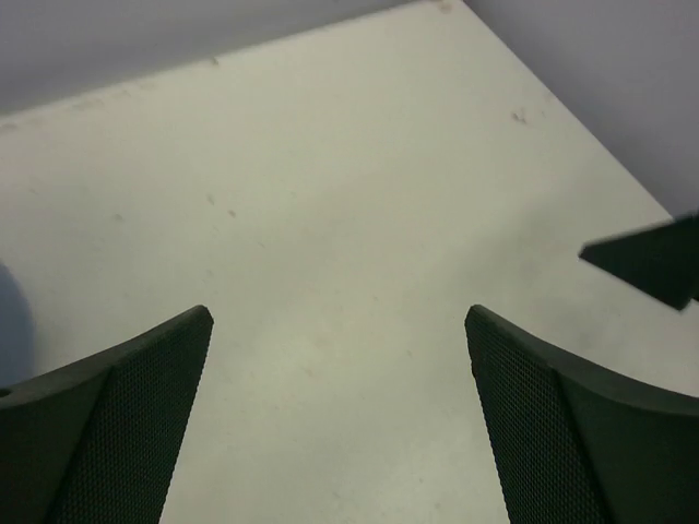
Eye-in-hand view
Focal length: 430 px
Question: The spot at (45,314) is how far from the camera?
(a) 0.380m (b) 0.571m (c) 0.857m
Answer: a

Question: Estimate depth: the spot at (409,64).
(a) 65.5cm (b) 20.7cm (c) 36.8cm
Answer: a

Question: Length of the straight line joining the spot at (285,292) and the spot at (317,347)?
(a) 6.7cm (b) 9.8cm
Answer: a

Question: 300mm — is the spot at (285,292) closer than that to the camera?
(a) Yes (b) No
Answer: b

